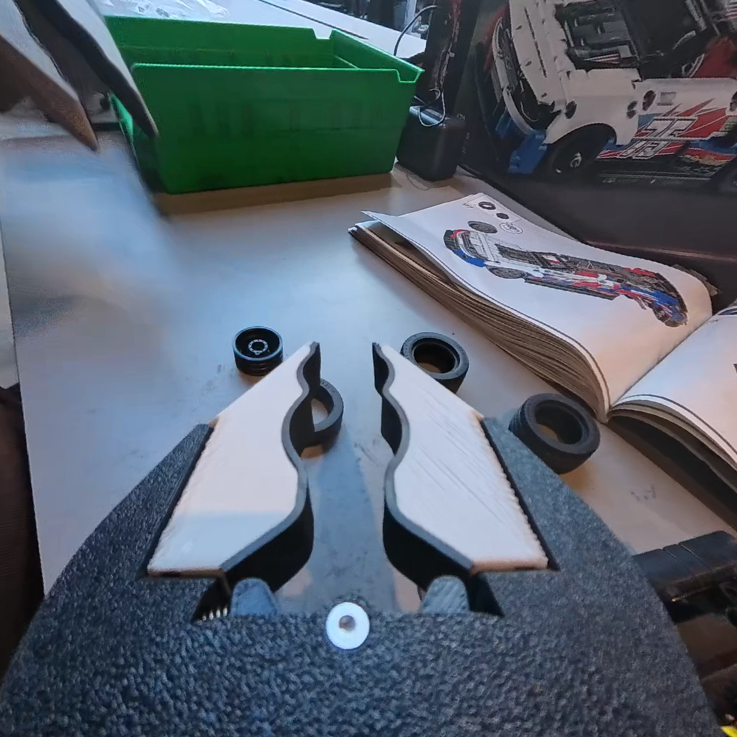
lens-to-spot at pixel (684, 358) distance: 26.2 centimetres
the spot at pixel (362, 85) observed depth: 38.8 centimetres
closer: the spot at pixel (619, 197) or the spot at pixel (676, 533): the spot at pixel (676, 533)
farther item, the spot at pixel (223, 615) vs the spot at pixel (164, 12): the spot at pixel (164, 12)
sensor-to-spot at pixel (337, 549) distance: 17.0 centimetres
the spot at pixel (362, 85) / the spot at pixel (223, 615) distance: 46.0 centimetres
